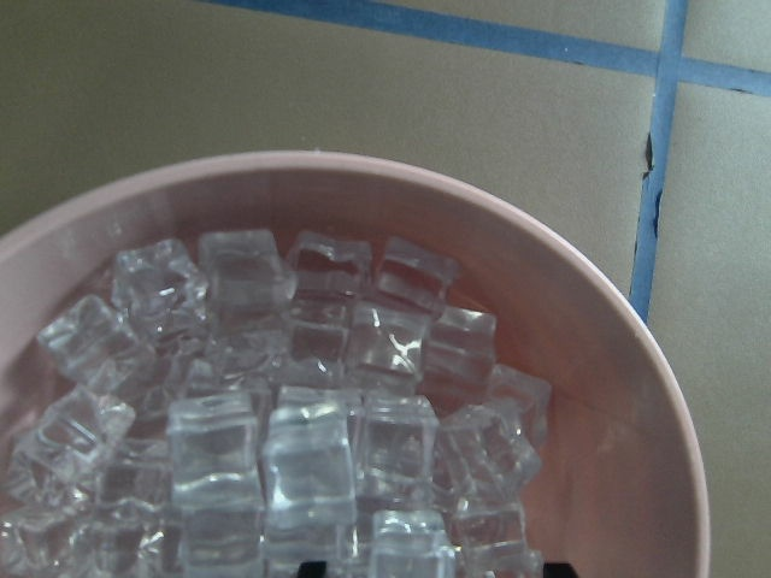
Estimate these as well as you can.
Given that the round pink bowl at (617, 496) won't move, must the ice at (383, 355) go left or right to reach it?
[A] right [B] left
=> A
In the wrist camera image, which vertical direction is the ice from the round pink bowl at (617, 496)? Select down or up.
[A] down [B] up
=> B
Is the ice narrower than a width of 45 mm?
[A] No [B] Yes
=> B
